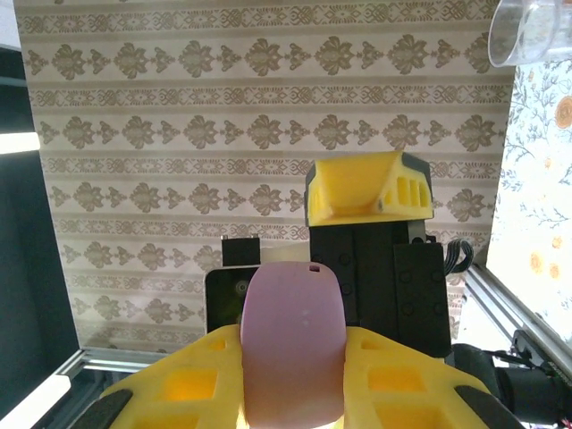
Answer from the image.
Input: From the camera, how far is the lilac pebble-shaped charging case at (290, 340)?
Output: About 8.1 cm
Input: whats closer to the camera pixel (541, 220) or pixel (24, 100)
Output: Pixel (541, 220)
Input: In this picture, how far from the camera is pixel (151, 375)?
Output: About 6.9 cm
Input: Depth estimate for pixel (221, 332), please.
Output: About 8.7 cm
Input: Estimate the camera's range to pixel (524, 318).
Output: About 51.0 cm
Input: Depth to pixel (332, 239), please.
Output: About 18.2 cm
